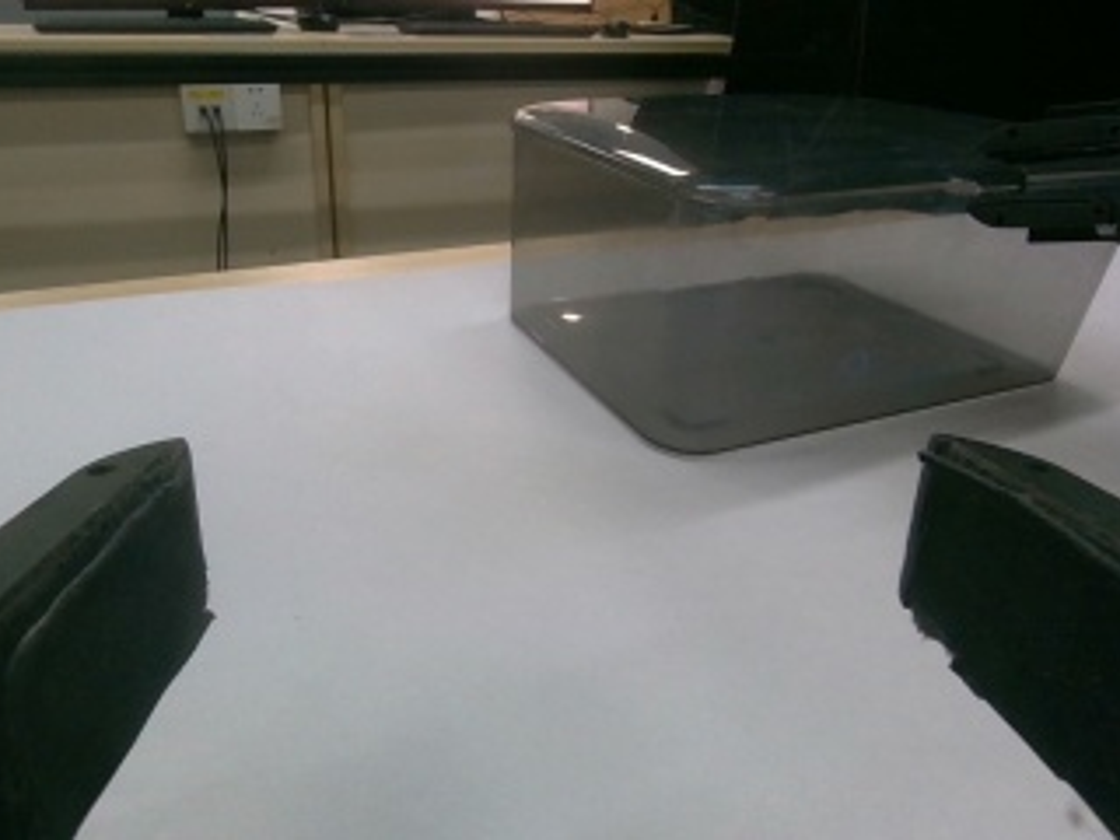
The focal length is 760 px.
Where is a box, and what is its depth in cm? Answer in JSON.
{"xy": [768, 288], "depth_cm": 26.0}
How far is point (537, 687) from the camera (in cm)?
19.5
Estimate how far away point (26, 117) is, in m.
1.239
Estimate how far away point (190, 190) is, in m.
1.388
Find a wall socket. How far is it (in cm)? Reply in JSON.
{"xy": [246, 103], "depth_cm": 134.4}
